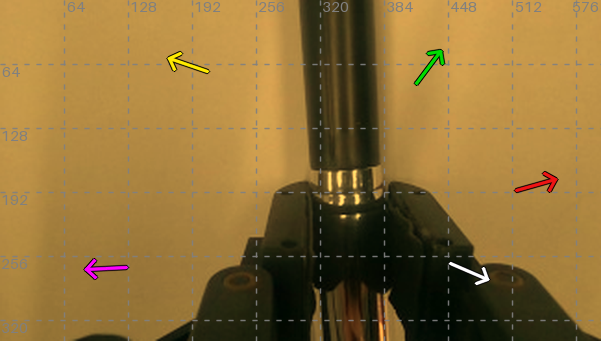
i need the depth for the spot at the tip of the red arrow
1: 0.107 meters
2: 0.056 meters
1: 0.107 meters
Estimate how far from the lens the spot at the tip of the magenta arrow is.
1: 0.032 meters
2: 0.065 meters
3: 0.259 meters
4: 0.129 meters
4: 0.129 meters
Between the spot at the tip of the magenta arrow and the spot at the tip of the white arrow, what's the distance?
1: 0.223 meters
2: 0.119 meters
2: 0.119 meters
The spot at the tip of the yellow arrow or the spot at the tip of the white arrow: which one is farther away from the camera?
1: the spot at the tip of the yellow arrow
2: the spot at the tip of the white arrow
1: the spot at the tip of the yellow arrow
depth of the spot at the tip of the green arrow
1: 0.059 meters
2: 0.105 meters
2: 0.105 meters
